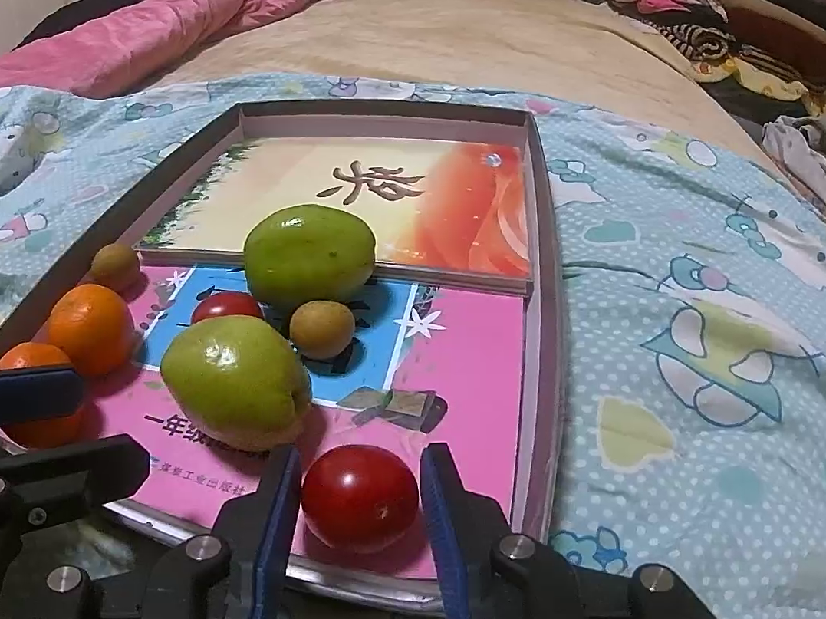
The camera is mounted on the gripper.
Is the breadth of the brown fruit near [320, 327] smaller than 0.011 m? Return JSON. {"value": false}
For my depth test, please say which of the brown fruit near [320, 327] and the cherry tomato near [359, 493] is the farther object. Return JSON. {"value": "brown fruit"}
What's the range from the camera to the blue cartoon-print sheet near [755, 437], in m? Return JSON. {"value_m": 0.139}
